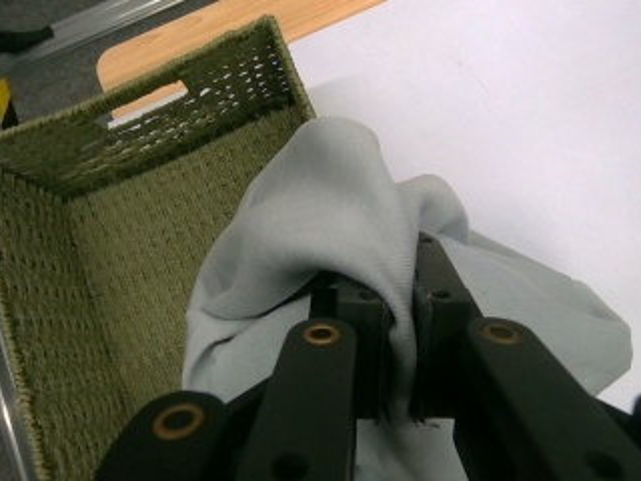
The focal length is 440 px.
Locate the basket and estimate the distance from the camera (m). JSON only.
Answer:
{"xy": [55, 261], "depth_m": 0.381}

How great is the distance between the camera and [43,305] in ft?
1.128

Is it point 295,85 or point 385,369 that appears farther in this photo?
point 295,85

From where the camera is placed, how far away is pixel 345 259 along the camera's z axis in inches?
3.60

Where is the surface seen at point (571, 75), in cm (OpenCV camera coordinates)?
(24.9, -16.3, 41.6)

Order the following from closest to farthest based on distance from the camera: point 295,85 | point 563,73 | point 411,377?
point 411,377 < point 295,85 < point 563,73

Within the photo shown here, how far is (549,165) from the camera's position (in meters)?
0.403

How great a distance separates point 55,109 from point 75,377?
1.071m

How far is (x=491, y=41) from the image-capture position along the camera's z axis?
1.407ft

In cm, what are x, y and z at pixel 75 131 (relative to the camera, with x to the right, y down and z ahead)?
(-19.9, -8.9, 35.7)

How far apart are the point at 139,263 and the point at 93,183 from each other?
0.303 feet

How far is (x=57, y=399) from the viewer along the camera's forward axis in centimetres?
31.7

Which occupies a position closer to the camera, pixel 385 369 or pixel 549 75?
pixel 385 369

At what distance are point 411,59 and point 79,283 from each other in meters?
0.385

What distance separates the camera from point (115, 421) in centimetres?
36.9

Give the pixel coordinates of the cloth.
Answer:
(335, 219)

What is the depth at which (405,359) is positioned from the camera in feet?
0.277

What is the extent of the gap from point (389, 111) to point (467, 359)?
388mm

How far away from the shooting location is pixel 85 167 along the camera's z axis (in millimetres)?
400
